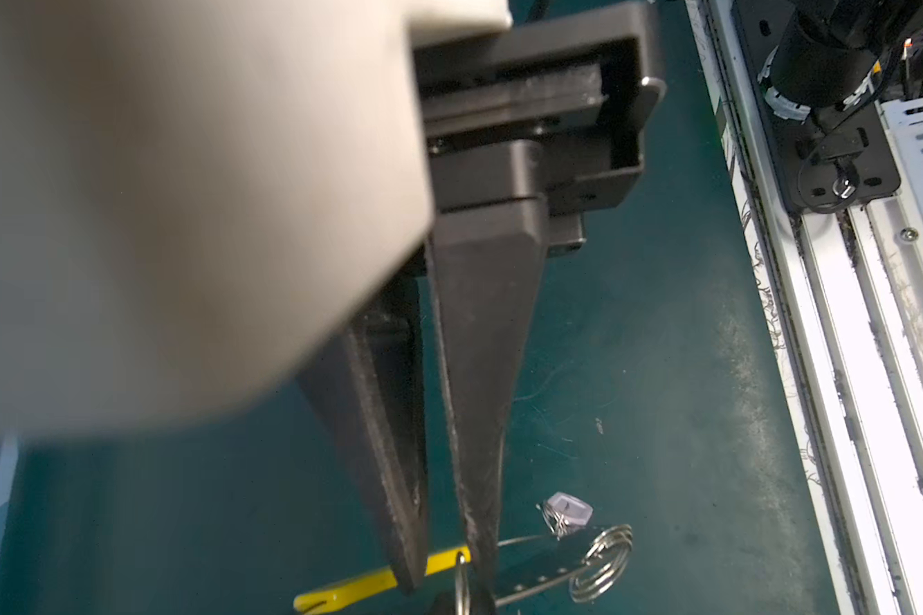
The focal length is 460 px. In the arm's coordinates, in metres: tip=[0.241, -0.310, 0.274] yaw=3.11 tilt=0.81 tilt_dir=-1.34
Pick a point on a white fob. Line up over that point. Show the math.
White fob: pixel (570, 510)
Where the gripper would land: (553, 516)
Offset right in the image ≈ 0.012 m
Offset up in the image ≈ 0.004 m
Image right, in the arm's axes = (cos(yaw), sin(yaw)) = (cos(3.11), sin(3.11)) = (-1.000, 0.032)
Image up, in the arm's axes = (-sin(yaw), cos(yaw)) = (-0.032, -1.000)
Move = offset right × image right + offset up × image up = 0.012 × (-1.000, 0.032) + 0.004 × (-0.032, -1.000) = (-0.012, -0.004) m
Target = tip + move = (0.241, -0.310) + (-0.012, -0.004) = (0.229, -0.314) m
Length of the move = √((-0.012)² + (-0.004)²) = 0.013 m
Lined up before moving (within 0.02 m)? 0.013 < 0.02, so yes
